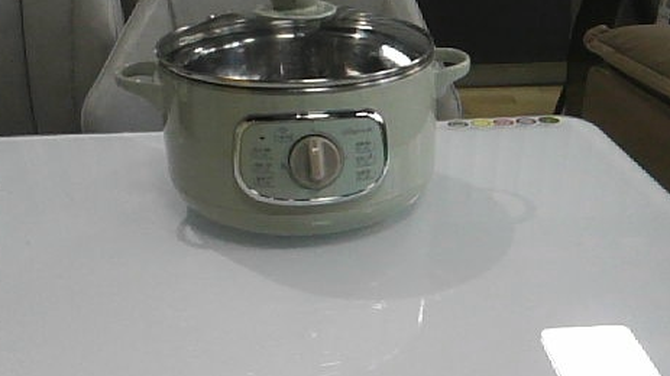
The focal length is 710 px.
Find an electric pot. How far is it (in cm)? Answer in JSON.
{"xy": [293, 136], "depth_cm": 53.4}
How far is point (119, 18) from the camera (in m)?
1.26
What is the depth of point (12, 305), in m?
0.53
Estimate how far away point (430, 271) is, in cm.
57.3
